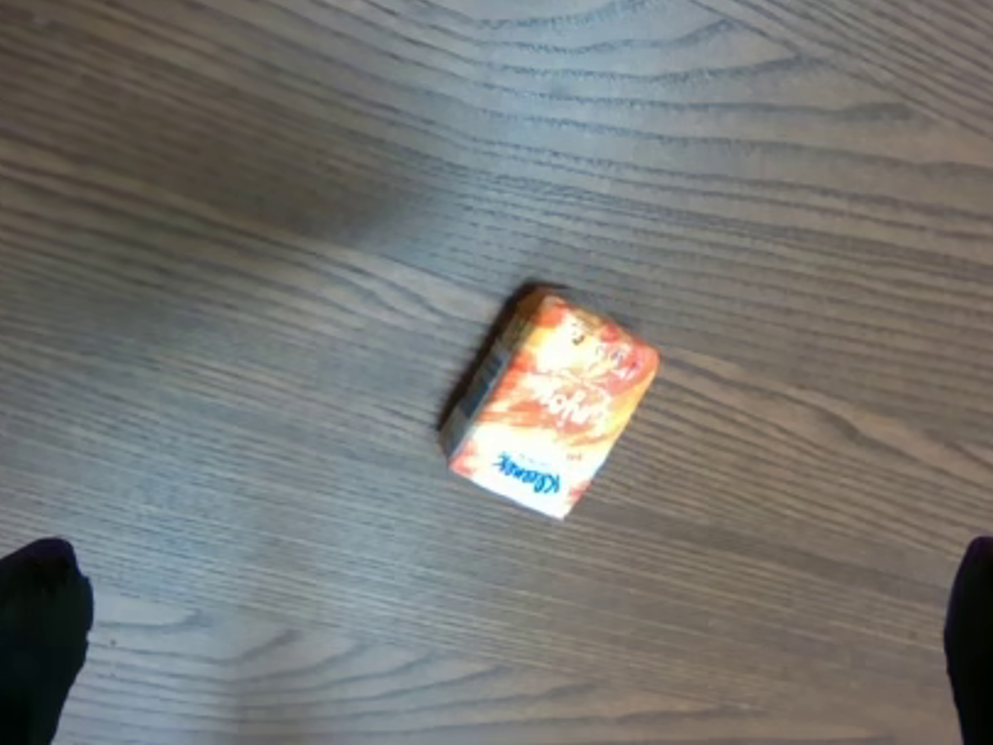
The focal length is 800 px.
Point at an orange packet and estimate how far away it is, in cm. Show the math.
Pixel: (535, 422)
Edges: (493, 492), (600, 316)
Size in the image = √((600 - 493)² + (492 - 316)²) = 206 px
True size ≈ 7.6 cm
Distance = focal length × true size / size in the image = 800 × 7.6 / 206 = 29.5 cm
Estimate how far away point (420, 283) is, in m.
0.292
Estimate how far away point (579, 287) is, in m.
0.304
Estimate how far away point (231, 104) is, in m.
0.261
